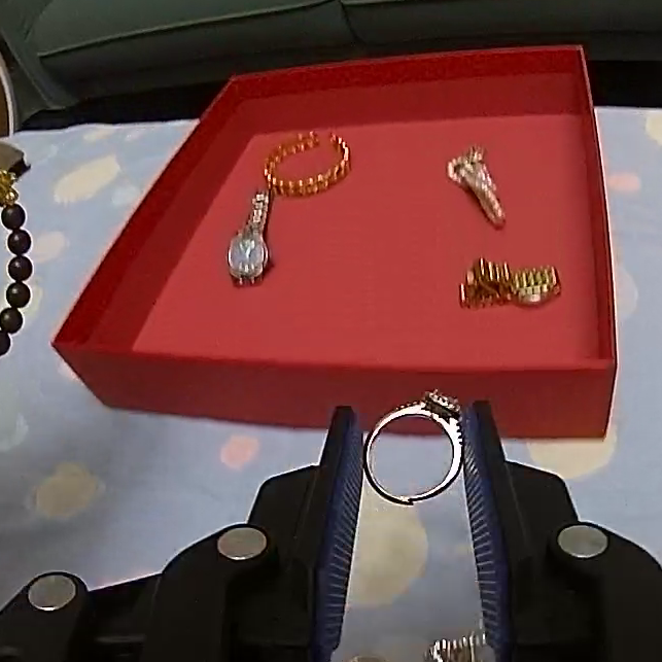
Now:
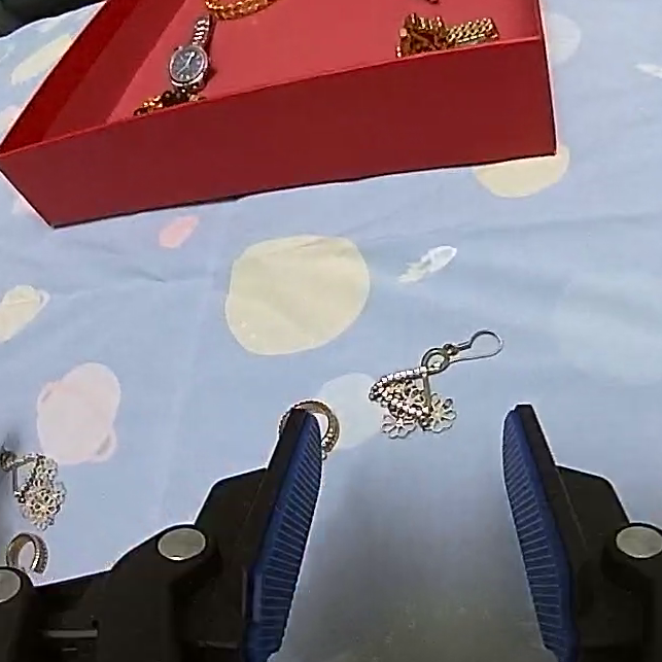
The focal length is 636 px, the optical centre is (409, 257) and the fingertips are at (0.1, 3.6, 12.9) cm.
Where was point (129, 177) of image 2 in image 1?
[188, 390]
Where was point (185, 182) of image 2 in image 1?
[247, 407]
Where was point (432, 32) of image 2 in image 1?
[499, 282]
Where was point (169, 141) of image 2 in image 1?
[239, 378]
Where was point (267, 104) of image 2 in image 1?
[344, 372]
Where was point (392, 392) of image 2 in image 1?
[443, 657]
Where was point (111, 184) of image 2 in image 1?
[169, 390]
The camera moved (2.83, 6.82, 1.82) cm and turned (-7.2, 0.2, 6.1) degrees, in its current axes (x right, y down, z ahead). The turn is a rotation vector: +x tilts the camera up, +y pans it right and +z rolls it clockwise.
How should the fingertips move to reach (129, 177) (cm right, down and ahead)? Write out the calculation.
Same point in image 1: (188, 390)
Lens distortion: too large to triangulate
Depth ~ 24.3 cm
Right of the camera ~ -11.6 cm
Down from the camera ~ -3.3 cm
From the fingertips = (right, down, depth) - fingertips = (-11.6, -3.3, 24.3) - (0.1, 3.6, 12.9) = (-11.7, -6.9, 11.4) cm
Is that point where the fingertips would close? no
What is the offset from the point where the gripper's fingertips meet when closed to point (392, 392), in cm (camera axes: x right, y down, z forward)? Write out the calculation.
Same point in image 1: (443, 657)
Lens distortion: too large to triangulate
Depth ~ 17.7 cm
Right of the camera = (x - centre x) * depth / focal length = (392 - 409) * 17.7 / 636 = -0.5 cm
Down from the camera = (y - centre y) * depth / focal length = (392 - 257) * 17.7 / 636 = 3.8 cm
From the fingertips = (right, down, depth) - fingertips = (-0.5, 3.8, 17.7) - (0.1, 3.6, 12.9) = (-0.6, 0.2, 4.8) cm
Is that point where the fingertips would close? no
